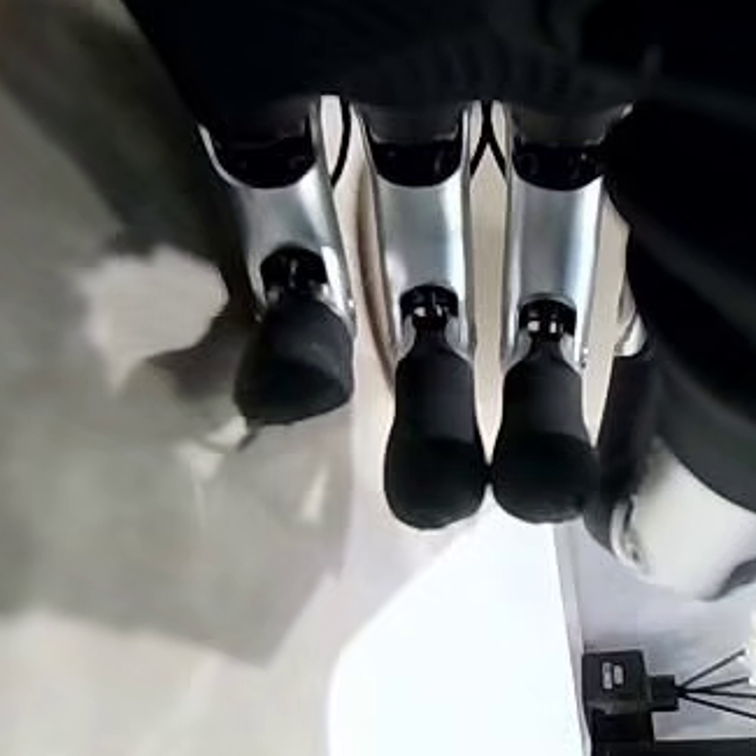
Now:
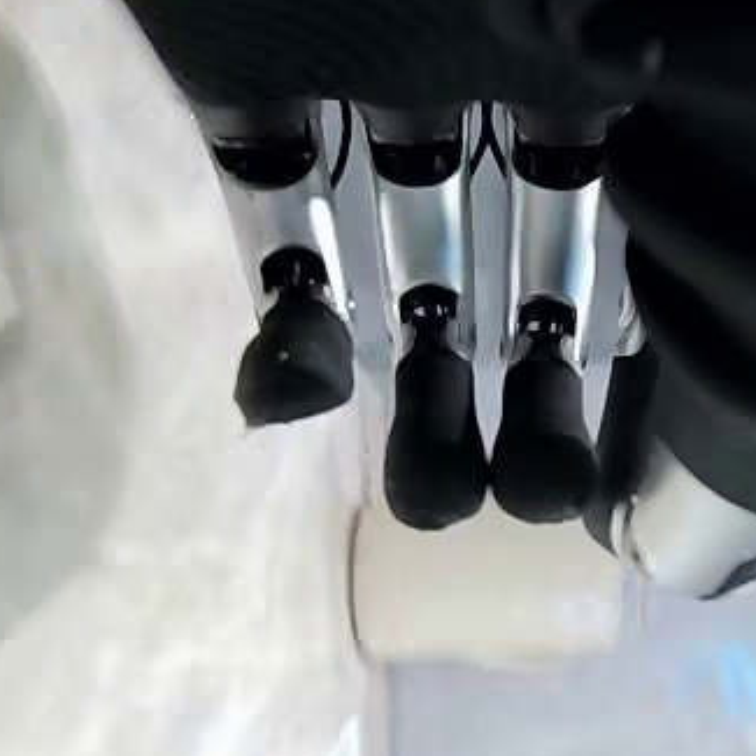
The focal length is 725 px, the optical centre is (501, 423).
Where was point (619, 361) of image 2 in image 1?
on the gripper
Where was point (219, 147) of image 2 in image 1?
on the gripper
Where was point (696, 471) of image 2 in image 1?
on the gripper
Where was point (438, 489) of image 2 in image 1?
on the gripper
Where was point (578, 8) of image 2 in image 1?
on the gripper
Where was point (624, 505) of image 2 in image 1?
on the gripper
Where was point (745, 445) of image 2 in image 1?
on the gripper
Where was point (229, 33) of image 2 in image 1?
on the gripper
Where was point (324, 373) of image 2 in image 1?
on the gripper
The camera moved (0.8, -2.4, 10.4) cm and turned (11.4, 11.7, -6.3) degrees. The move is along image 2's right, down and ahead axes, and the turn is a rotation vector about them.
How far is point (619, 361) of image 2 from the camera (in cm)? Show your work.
In image 1: it moves with the camera, so can't triangulate
Depth by eye ≈ 11.7 cm
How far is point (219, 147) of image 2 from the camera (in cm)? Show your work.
In image 1: it moves with the camera, so can't triangulate
Depth by eye ≈ 10.5 cm
